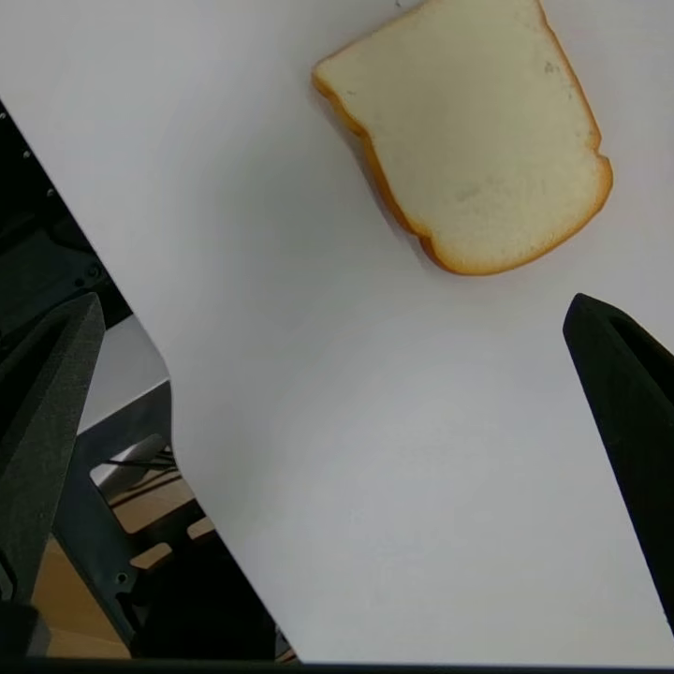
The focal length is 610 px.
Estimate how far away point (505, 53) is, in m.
0.29
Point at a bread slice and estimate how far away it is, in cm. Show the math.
Pixel: (450, 87)
Endpoints: (377, 188), (575, 77)
Span in the image = sqrt((575 - 377)**2 + (188 - 77)**2) = 227 px
Physical span ~ 10.8 cm
Depth = focal length * physical span / span in the image = 610 * 10.8 / 227 = 29.0 cm
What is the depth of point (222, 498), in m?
0.33
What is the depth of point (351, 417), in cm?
32.1
